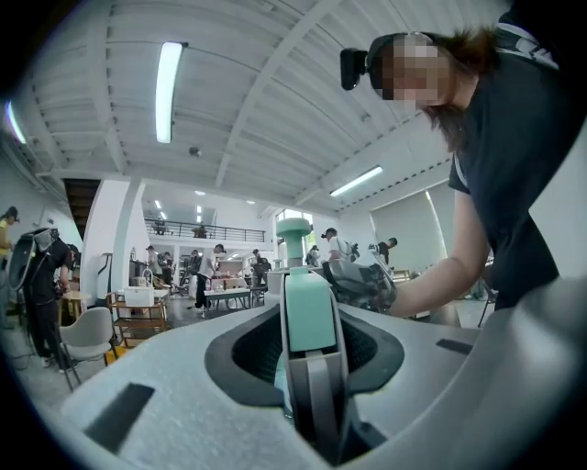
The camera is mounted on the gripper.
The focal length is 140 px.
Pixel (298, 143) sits 2.0 meters from the camera.
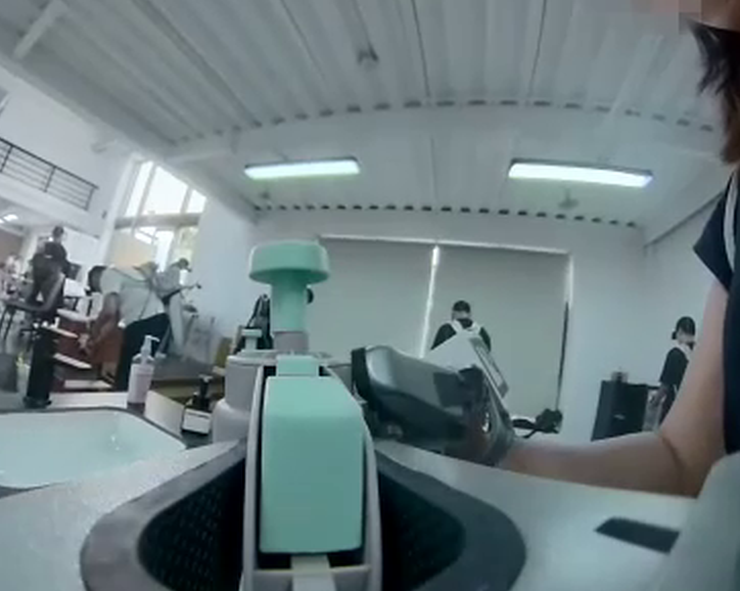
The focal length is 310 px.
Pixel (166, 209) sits 4.6 meters from the camera.
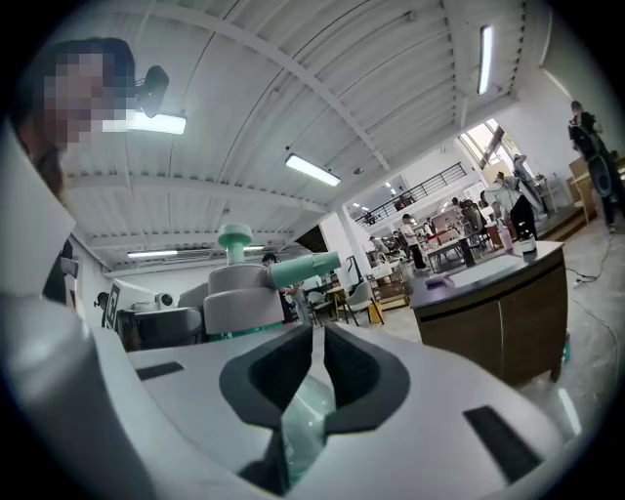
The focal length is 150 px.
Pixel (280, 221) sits 4.2 meters from the camera.
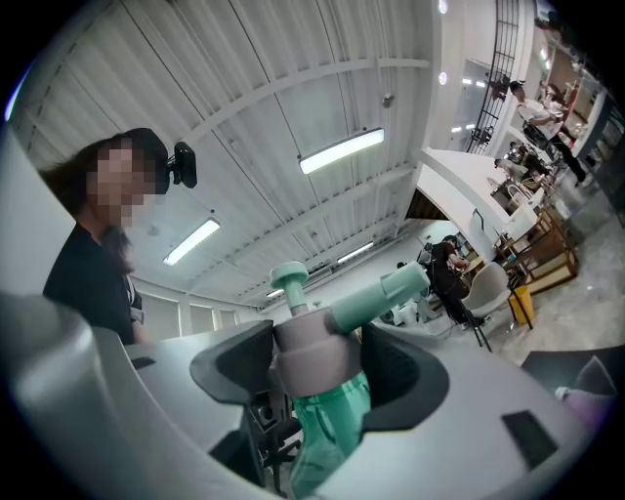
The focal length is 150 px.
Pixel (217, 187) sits 1.6 meters from the camera.
